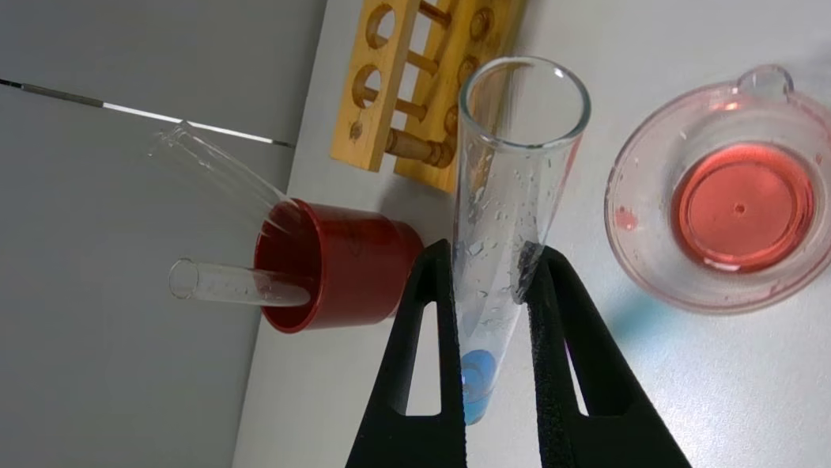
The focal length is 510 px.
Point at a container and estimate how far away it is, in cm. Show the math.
Position in the image: (639, 232)
Opposite edges: (694, 89), (770, 305)
Size in the image = √((770 - 694)² + (305 - 89)²) = 229 px
Real size ≈ 10.2 cm
Depth = focal length · real size / size in the image = 510 · 10.2 / 229 = 22.7 cm
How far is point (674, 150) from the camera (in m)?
0.24
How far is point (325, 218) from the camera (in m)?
0.30
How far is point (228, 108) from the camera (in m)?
0.42
